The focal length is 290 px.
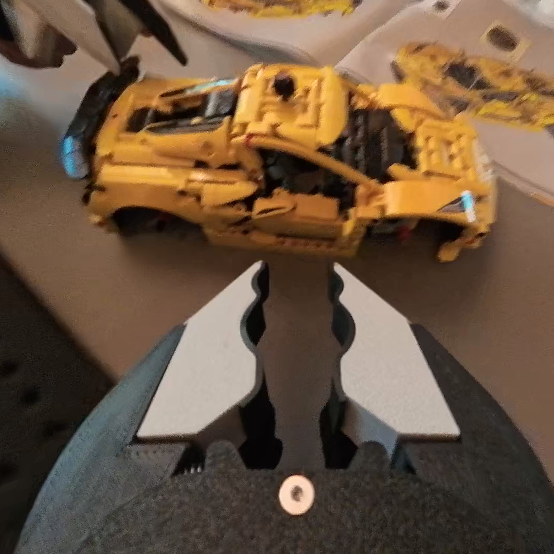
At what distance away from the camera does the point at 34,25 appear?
19.5 centimetres

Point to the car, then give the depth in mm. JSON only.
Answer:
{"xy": [293, 160], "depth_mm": 177}

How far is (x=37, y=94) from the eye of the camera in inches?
11.78

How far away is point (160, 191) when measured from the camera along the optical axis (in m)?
0.18

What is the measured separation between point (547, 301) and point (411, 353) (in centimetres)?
17.1

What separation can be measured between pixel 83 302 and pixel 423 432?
209 mm

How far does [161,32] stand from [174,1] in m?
0.20

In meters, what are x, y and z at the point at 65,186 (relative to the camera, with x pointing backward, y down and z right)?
(-0.246, -0.068, -0.160)

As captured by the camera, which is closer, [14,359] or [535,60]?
[14,359]

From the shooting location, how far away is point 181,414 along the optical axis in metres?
0.07

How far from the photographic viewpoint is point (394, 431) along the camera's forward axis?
0.192ft

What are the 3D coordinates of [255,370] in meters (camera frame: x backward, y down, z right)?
(-0.077, 0.026, -0.005)

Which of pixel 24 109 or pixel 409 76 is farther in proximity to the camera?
pixel 24 109

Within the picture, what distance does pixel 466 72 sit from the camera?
273 millimetres

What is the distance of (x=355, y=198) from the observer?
0.17 meters

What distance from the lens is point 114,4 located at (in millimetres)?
229

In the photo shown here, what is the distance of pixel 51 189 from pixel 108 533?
267mm
